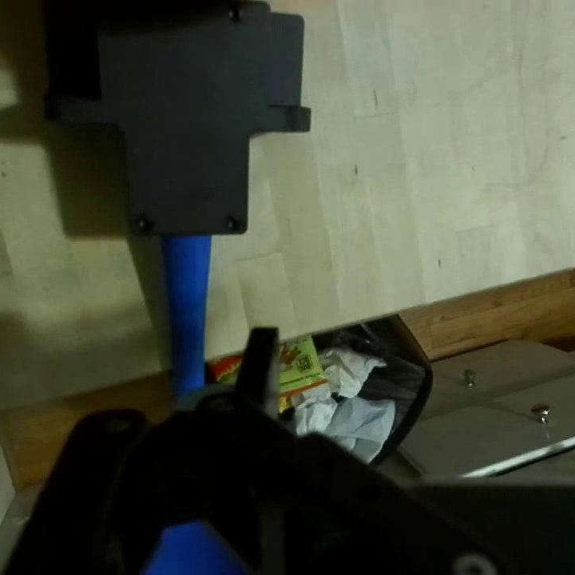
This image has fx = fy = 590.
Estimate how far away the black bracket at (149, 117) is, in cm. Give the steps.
True size ≈ 9.8 cm
Edges: (48, 117), (309, 117)
Apparent size = 309 − 48 = 261 px
Depth = focal length × true size / apparent size = 590 × 9.8 / 261 = 22.2 cm
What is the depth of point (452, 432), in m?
0.965
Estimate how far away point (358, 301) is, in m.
0.300
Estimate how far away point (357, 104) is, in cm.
28.5
